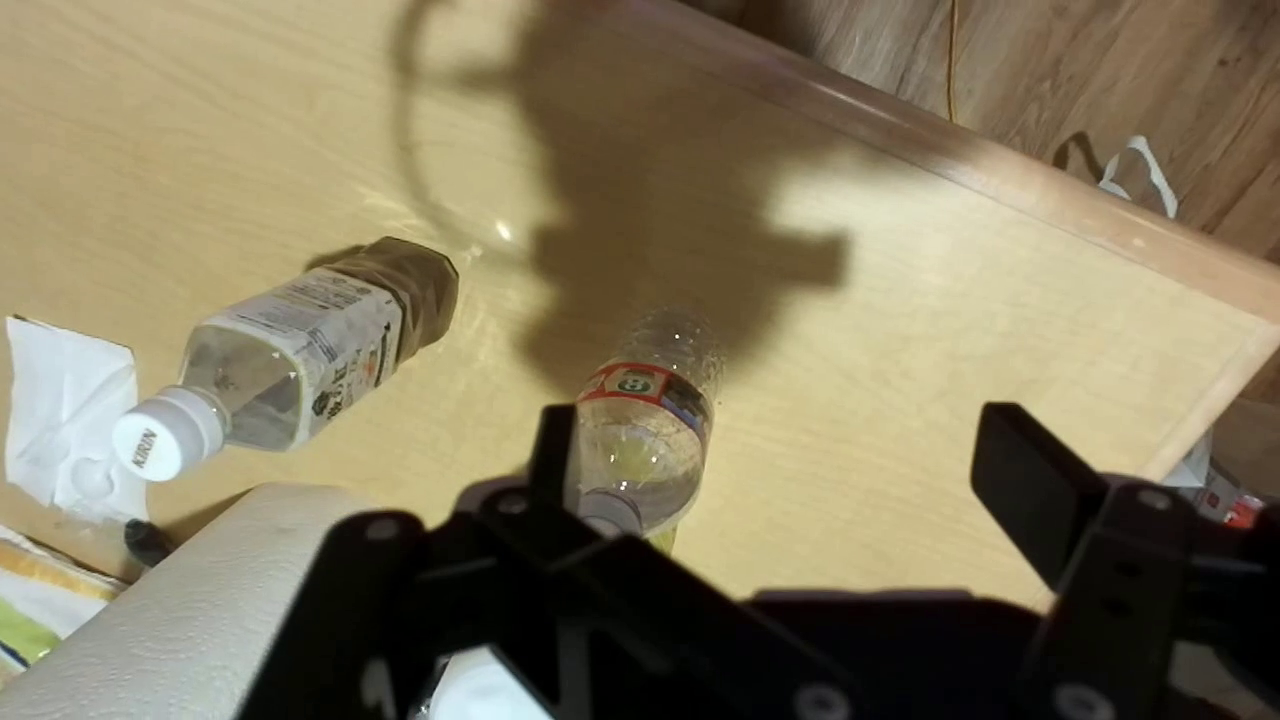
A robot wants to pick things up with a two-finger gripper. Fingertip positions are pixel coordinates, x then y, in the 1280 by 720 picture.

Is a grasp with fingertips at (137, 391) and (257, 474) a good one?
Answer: Yes

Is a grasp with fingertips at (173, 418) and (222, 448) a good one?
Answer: No

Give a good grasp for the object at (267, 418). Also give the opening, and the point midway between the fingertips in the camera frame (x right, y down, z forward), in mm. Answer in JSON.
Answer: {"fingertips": [[171, 354], [254, 459]], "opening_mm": 53, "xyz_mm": [-176, 19, 299]}

